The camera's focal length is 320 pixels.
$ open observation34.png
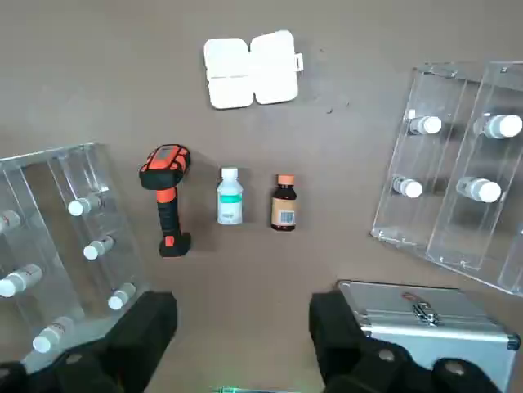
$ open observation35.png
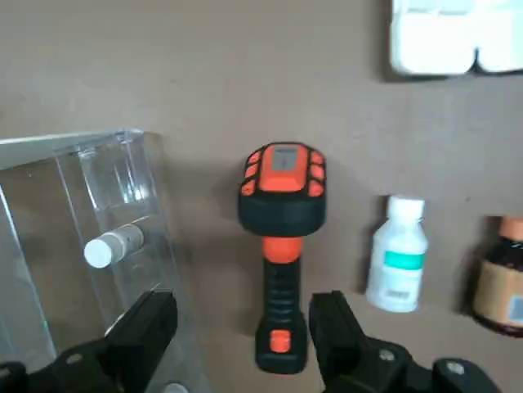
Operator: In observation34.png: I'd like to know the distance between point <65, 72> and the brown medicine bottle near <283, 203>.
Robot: 455 millimetres.
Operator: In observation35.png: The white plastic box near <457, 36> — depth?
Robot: 257 millimetres.
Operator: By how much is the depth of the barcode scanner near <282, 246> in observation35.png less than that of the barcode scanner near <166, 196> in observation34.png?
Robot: 282 millimetres.
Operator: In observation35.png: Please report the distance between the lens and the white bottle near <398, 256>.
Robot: 269 millimetres.
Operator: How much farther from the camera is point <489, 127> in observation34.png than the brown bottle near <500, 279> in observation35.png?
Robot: 217 millimetres.
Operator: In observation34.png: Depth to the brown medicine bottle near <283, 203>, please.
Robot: 554 millimetres.
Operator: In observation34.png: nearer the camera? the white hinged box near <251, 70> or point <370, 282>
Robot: The white hinged box near <251, 70>.
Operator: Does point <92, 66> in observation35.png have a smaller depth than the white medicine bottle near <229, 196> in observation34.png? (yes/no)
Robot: Yes.
